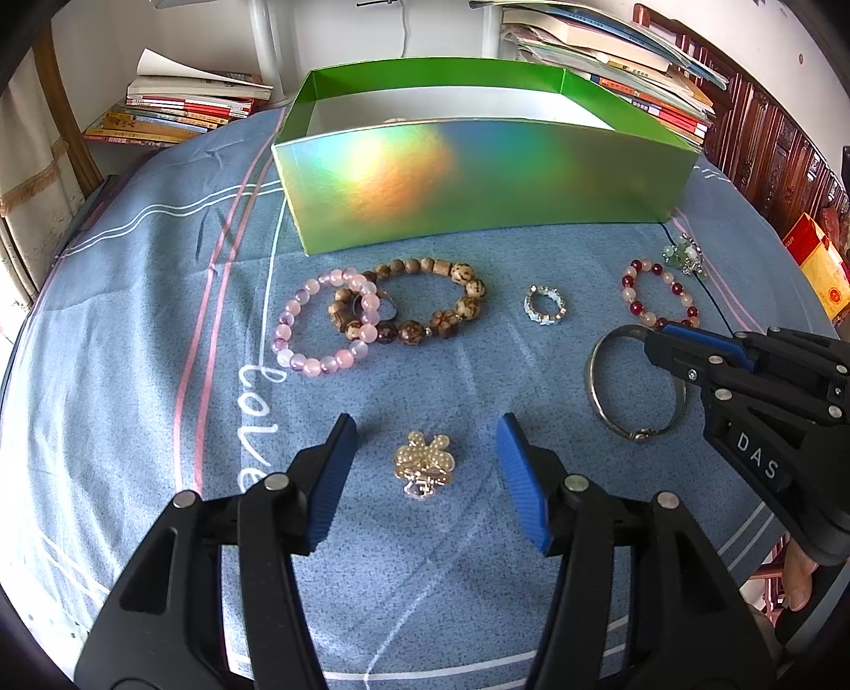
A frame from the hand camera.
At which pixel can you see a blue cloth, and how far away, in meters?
(160, 319), 0.154 m
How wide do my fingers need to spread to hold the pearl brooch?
0.021 m
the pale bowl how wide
I can't tell, because I don't see any pale bowl.
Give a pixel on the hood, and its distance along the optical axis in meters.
I can't tell, because I don't see any hood.
